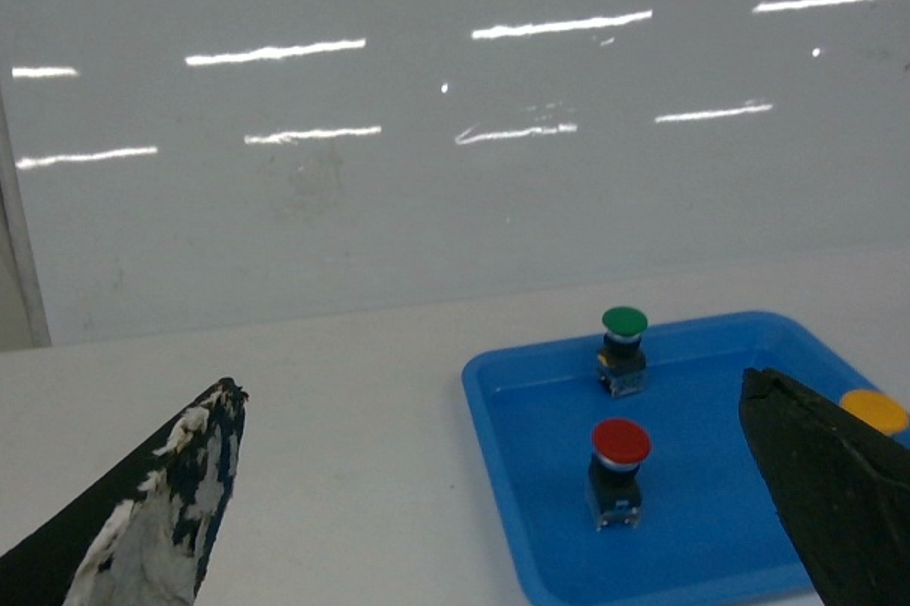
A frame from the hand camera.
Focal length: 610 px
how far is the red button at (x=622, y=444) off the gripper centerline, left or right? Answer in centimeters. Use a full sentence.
Laterally, the red button at (x=622, y=444) lies away from the gripper tips by 11.0 cm to the right.
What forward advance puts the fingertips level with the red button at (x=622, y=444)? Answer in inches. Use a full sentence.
Measured along the approach axis, the fingertips are short of the red button at (x=622, y=444) by 7.9 in.
